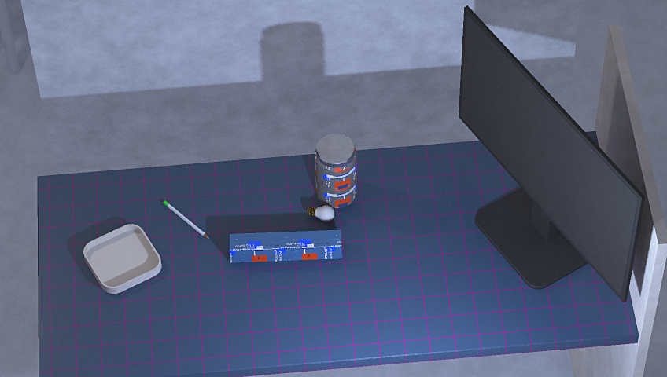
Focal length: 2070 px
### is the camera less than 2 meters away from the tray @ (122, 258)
No

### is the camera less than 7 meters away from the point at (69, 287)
Yes

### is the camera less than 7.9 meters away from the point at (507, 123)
Yes

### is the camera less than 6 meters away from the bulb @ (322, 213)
Yes

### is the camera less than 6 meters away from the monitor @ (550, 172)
Yes

